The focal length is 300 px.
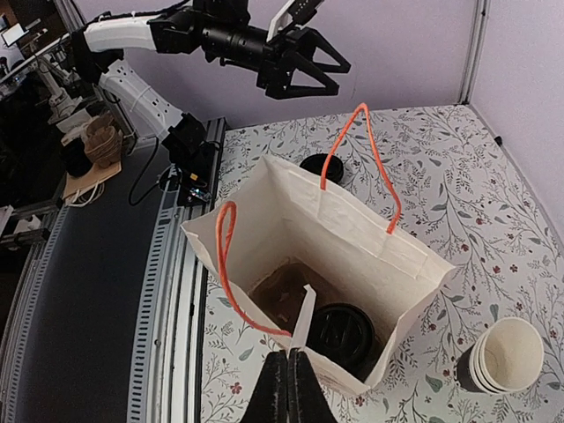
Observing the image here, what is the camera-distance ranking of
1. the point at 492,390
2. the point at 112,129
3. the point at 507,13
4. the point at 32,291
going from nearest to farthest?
the point at 492,390, the point at 507,13, the point at 32,291, the point at 112,129

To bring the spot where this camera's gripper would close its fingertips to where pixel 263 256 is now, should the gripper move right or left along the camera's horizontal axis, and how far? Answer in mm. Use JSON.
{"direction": "left", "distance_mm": 28}

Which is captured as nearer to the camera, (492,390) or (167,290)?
(492,390)

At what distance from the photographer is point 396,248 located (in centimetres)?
23.9

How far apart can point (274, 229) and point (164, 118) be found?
0.347m

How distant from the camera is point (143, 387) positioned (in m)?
0.406

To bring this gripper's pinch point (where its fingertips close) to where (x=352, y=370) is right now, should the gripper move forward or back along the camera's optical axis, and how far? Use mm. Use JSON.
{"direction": "forward", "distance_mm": 195}

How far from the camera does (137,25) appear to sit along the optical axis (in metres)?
0.368

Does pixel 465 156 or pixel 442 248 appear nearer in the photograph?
pixel 442 248

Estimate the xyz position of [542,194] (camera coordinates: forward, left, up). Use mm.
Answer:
(498, -580, 34)

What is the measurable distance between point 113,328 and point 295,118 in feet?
2.311

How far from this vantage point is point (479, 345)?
0.890 feet

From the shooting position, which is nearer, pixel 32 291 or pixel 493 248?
pixel 493 248

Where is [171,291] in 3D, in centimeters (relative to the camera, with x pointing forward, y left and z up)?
(51.5, 20.7, -15.1)

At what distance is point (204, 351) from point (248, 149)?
0.474 m

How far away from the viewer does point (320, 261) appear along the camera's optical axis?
39.1 cm

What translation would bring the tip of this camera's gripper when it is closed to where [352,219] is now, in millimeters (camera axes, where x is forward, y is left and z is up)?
(170, -61, 43)

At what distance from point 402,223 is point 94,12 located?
84.5cm

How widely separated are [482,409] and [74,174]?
3.684 feet

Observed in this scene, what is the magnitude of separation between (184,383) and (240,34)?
521 mm

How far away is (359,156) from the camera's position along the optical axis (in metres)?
0.652

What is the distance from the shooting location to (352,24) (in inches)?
24.38

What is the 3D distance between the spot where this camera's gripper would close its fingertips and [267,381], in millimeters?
22

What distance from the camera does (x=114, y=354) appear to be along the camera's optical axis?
0.446 m

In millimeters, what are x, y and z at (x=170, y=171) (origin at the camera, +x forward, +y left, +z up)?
(722, 286, 97)

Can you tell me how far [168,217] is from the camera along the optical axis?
0.626m

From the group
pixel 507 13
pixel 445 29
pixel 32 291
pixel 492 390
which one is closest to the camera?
pixel 492 390
